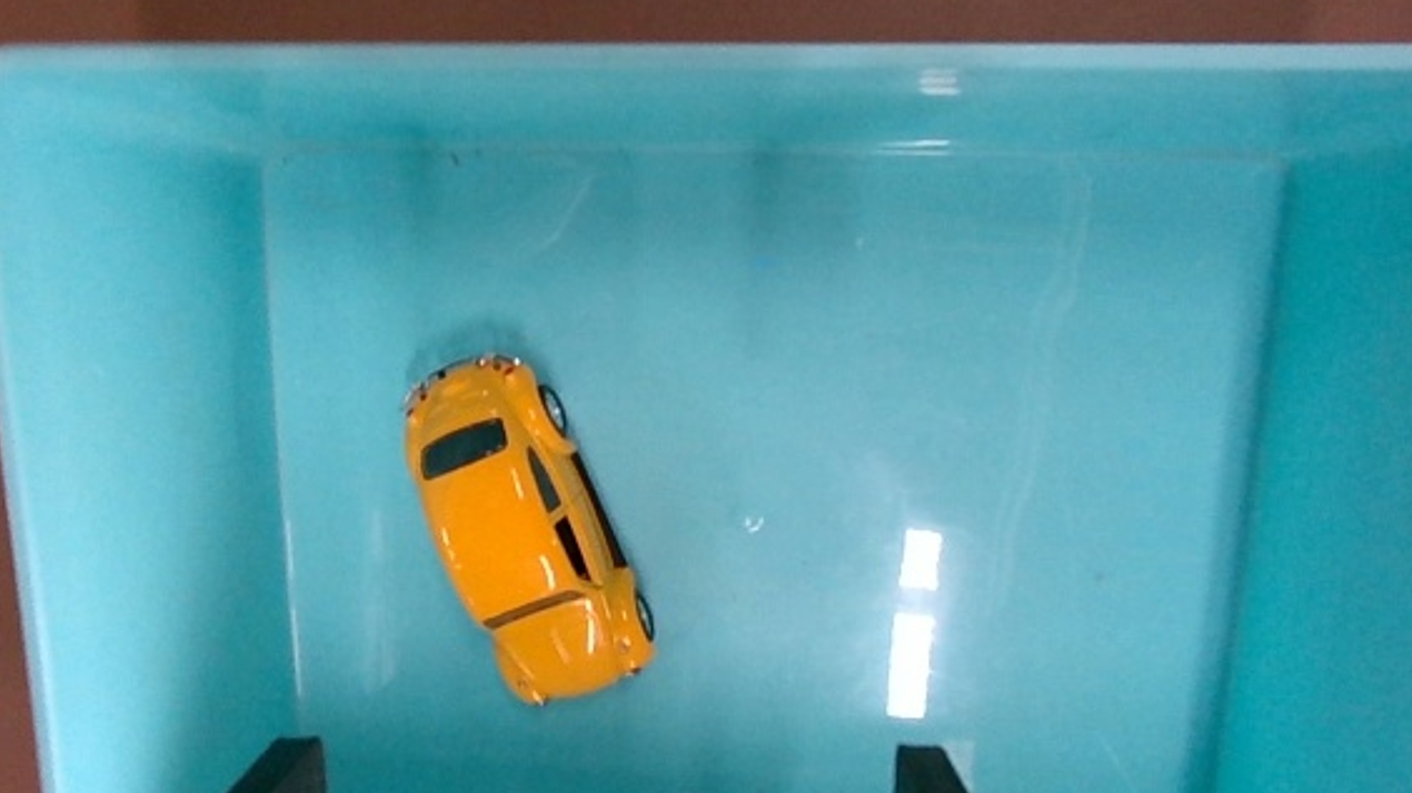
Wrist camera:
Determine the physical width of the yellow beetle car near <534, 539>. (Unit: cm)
4.9

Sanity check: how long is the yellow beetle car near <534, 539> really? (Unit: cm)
10.5

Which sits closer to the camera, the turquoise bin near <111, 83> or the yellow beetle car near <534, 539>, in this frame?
turquoise bin

